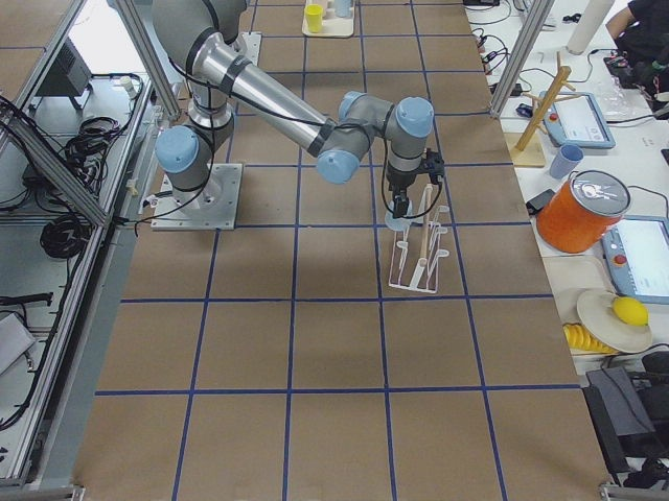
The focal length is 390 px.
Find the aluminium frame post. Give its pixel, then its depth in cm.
(535, 20), 110.0 cm
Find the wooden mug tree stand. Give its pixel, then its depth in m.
(528, 142), 1.419 m
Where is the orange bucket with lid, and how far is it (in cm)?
(575, 213), 107.8 cm
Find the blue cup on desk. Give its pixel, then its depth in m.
(569, 156), 1.307 m
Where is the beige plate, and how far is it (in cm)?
(598, 316), 107.1 cm
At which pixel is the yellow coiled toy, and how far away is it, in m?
(577, 337), 1.041 m
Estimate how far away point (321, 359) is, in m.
0.982
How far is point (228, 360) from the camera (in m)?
0.981
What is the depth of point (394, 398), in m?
0.934
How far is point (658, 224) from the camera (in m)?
1.220
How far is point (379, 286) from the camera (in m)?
1.083
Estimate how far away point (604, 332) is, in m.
1.041
